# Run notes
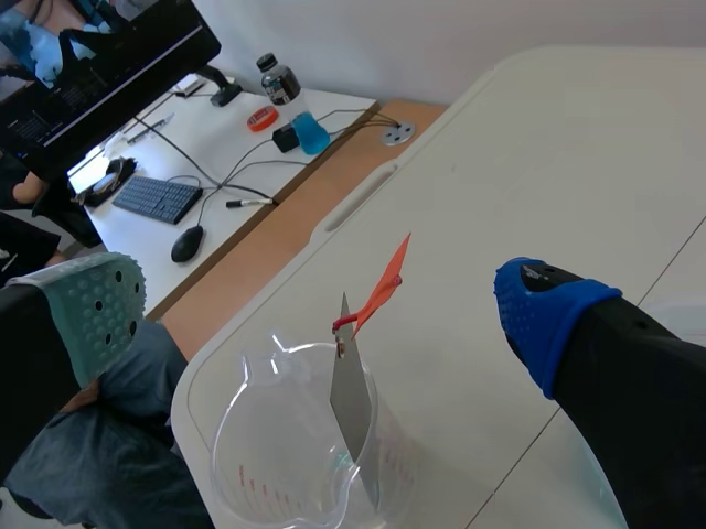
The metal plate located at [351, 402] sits 17.0 cm from the camera.
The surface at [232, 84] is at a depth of 145.9 cm.
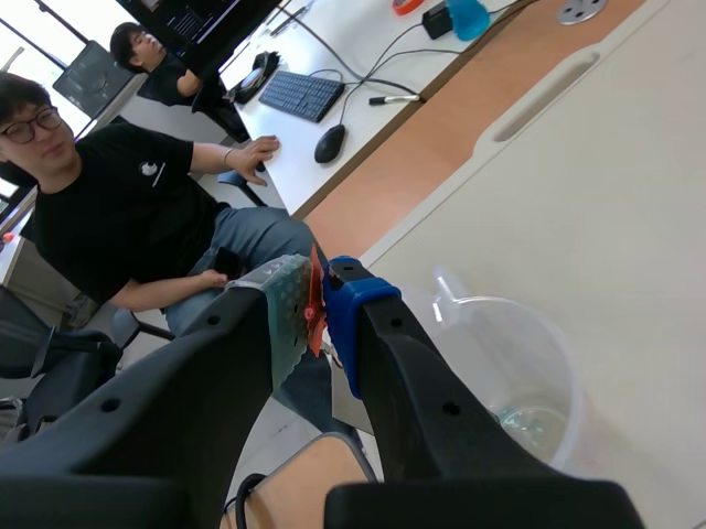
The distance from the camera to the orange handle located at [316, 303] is 12.8 cm.
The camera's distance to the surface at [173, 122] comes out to 301.2 cm.
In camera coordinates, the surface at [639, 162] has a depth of 27.8 cm.
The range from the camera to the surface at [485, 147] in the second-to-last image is 41.3 cm.
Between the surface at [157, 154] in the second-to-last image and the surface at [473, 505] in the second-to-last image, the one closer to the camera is the surface at [473, 505] in the second-to-last image.
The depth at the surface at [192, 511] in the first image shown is 110.4 cm.
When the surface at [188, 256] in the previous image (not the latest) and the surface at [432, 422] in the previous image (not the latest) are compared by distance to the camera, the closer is the surface at [432, 422] in the previous image (not the latest).
